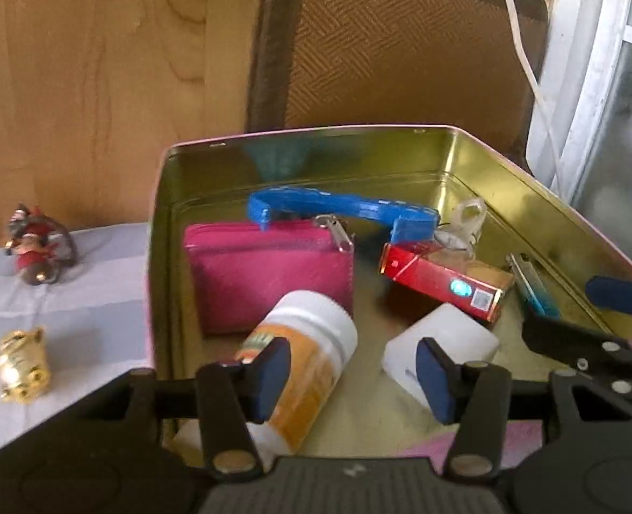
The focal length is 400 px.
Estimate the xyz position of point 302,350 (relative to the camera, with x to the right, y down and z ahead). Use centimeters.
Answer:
(-0.6, 4.3, 17.9)

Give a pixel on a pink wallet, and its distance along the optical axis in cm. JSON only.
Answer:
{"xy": [265, 277], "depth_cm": 22.6}

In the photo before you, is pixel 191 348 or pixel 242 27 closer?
pixel 191 348

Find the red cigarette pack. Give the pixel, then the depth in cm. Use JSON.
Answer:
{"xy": [436, 277], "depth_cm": 24.7}

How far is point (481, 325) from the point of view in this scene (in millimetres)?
221

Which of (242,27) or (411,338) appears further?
(242,27)

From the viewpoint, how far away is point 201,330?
0.236m

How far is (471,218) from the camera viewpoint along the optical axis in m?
0.326

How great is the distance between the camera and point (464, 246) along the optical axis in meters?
0.290

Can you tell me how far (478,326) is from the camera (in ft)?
0.720

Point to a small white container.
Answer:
(447,343)

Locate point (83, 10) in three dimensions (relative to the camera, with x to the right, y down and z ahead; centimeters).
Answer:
(-19.1, -19.2, 23.2)

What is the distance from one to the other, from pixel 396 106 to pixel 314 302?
26.4cm

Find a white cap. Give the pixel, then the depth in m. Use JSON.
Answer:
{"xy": [323, 318], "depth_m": 0.195}

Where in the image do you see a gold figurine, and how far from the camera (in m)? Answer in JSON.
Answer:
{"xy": [22, 364], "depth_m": 0.179}

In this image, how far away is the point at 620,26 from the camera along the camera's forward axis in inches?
12.96

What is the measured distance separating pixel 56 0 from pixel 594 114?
0.612 meters

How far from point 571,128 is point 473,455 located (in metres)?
0.547

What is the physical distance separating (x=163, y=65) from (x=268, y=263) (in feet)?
0.686

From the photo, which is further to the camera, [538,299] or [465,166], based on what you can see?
[465,166]

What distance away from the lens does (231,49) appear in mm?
309

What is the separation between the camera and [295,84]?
0.335m

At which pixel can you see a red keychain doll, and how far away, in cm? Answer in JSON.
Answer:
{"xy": [33, 251], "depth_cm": 27.4}
